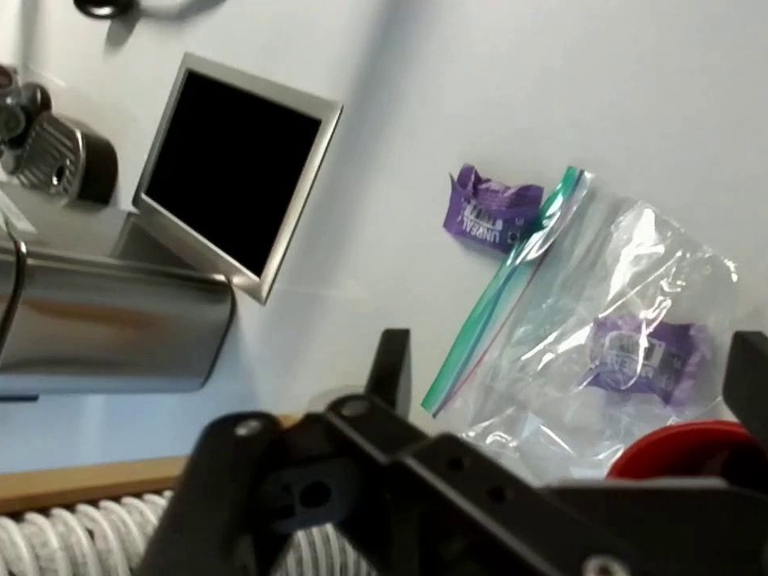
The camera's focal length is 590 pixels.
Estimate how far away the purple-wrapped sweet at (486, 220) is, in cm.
37.8
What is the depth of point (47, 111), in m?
0.783
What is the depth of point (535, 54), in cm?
38.8
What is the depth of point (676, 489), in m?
0.096
